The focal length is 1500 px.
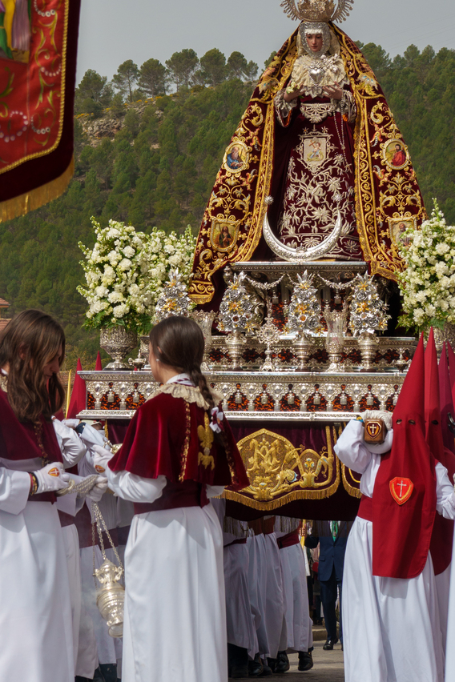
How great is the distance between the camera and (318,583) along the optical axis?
19048 mm

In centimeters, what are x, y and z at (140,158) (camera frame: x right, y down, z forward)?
(-383, -807, 6572)

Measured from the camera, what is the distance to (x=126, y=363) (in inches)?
472

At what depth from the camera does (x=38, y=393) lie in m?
6.68

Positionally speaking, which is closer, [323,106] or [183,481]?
[183,481]

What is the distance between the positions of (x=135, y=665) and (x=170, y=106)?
64.8 meters

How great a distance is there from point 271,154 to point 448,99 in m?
49.9

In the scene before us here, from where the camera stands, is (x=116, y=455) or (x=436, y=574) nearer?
(x=116, y=455)

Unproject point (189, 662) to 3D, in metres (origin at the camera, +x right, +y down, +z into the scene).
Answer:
(-0.17, 1.40, 6.60)

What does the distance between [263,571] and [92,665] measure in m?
2.30

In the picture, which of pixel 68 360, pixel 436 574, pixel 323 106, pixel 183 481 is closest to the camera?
pixel 183 481

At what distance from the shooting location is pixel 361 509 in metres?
10.1

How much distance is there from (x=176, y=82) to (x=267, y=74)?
65033mm

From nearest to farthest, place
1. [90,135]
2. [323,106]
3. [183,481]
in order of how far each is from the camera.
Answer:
1. [183,481]
2. [323,106]
3. [90,135]

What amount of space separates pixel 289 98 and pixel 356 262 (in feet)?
5.23

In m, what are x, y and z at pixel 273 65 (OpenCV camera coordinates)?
(0.39, -2.32, 12.49)

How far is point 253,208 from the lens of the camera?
12.2 m

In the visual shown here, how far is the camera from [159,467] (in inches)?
257

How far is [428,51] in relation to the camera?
64.4 meters

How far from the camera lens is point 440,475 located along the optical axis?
9.90 m

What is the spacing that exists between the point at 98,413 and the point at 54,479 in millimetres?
4833

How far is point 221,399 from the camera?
11062 mm

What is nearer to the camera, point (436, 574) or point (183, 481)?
point (183, 481)
